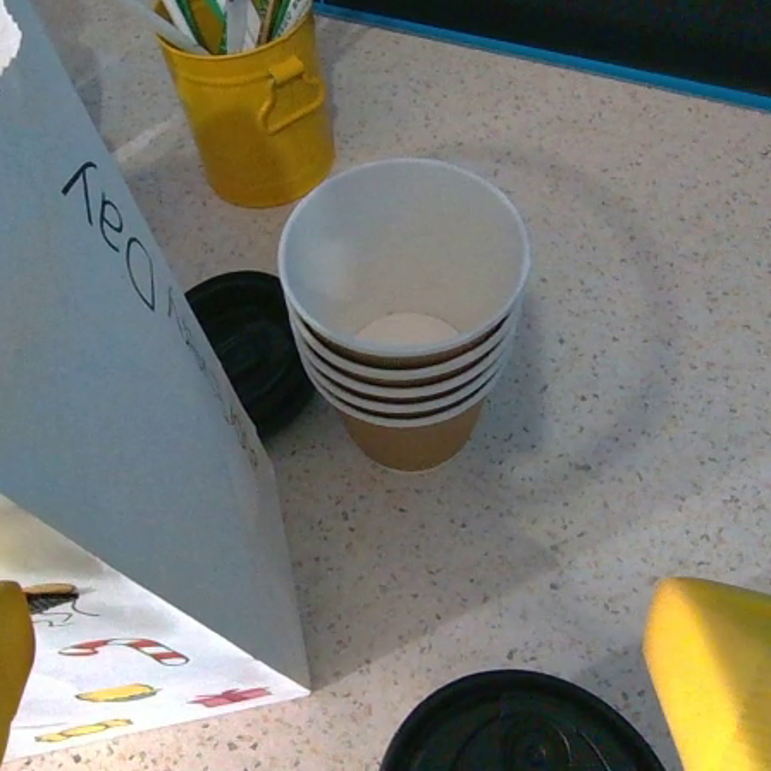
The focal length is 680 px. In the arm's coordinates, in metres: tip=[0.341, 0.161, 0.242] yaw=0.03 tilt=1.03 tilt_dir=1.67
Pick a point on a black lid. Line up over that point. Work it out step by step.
Black lid: at (246, 346)
Going straight down, the gripper lands at: (399, 731)
Error right in the image ≈ -0.071 m
Error up in the image ≈ 0.182 m
Image right, in the arm's axes = (cos(yaw), sin(yaw)) = (cos(0.03), sin(0.03)) = (1.000, 0.030)
Image up, in the arm's axes = (-sin(yaw), cos(yaw)) = (-0.030, 1.000)
Move = error right × image right + error up × image up = -0.071 × (1.000, 0.030) + 0.182 × (-0.030, 1.000) = (-0.076, 0.180) m
Goal = tip + move = (0.341, 0.161) + (-0.076, 0.180) = (0.265, 0.341) m
Distance to move = √((-0.076)² + 0.180²) = 0.195 m
Lined up before moving (within 0.02 m)? 0.195 ≥ 0.02, so no
